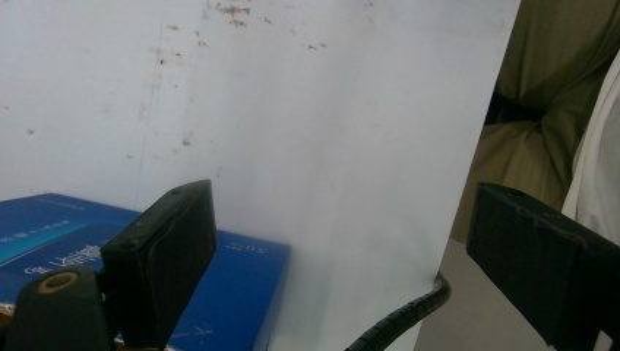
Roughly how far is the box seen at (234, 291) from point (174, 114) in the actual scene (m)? Approx. 0.174 m.
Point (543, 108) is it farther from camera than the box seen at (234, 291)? Yes.
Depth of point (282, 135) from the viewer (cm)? Approx. 28.8 cm.
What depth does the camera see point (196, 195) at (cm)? Approx. 8.9 cm.
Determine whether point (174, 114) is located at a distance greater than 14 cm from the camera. Yes.
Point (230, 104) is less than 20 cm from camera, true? No.
